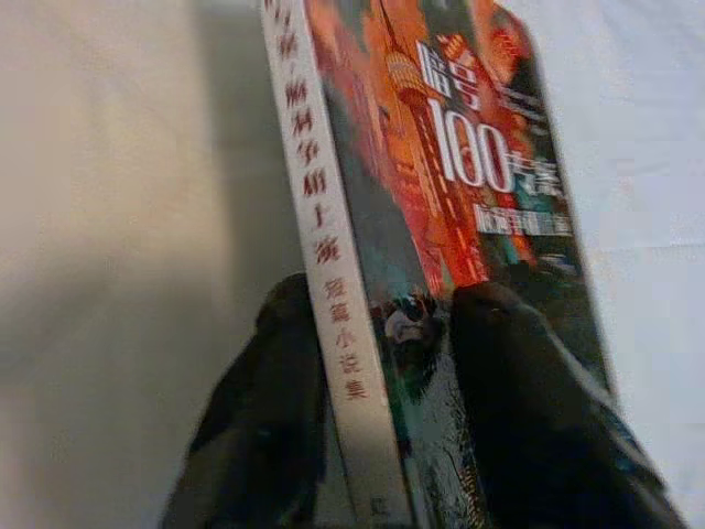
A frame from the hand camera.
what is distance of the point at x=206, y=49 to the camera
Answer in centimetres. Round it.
13 centimetres.

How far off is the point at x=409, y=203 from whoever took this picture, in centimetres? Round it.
10 centimetres.

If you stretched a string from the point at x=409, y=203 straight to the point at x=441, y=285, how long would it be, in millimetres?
20 millimetres.

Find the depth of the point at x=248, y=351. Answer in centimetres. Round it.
7 centimetres.

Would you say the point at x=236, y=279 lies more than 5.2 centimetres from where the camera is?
Yes.

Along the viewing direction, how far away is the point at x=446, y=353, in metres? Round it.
0.09 metres.

